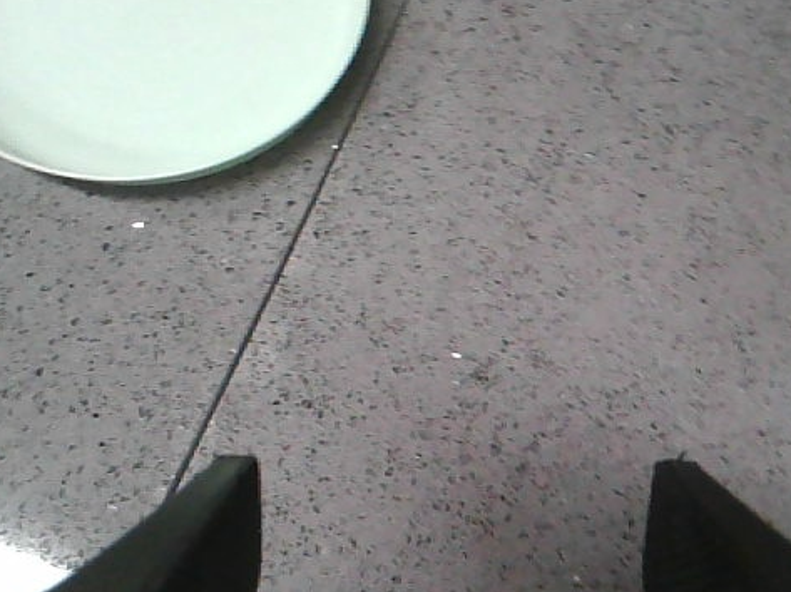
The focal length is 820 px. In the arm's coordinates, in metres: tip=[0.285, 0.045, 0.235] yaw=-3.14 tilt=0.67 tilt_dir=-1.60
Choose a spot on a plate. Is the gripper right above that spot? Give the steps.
Plate: at (129, 61)
Where the gripper would land: (434, 545)
Gap right in the image: about -0.129 m
Gap up in the image: about 0.186 m
Image right, in the arm's axes = (cos(yaw), sin(yaw)) = (cos(-3.14), sin(-3.14)) = (-1.000, -0.002)
Image up, in the arm's axes = (-sin(yaw), cos(yaw)) = (0.002, -1.000)
Move = gap right * image right + gap up * image up = -0.129 * (-1.000, -0.002) + 0.186 * (0.002, -1.000) = (0.129, -0.186) m
New position = tip + move = (0.285, 0.045) + (0.129, -0.186) = (0.414, -0.141) m
Length of the move = sqrt(0.129^2 + (-0.186)^2) = 0.226 m
Lined up (within 0.02 m)? 0.226 >= 0.02, so no
